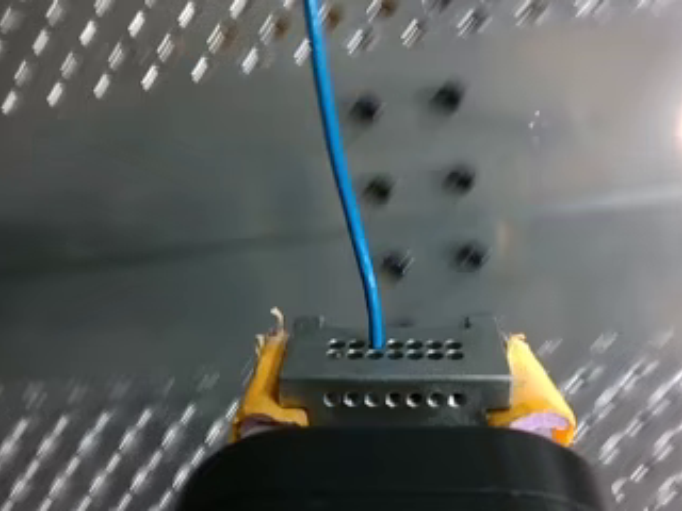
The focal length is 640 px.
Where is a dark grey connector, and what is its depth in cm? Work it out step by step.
Position in the image: (397, 360)
Endpoints: (280, 370), (508, 370)
Span in pixels = 508 - 280 = 228 px
Actual span ≈ 4.0 cm
Depth = focal length · actual span / span in pixels = 640 · 4.0 / 228 = 11.2 cm
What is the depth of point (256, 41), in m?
0.234
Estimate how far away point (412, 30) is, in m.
0.227
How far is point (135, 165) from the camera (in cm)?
25.1
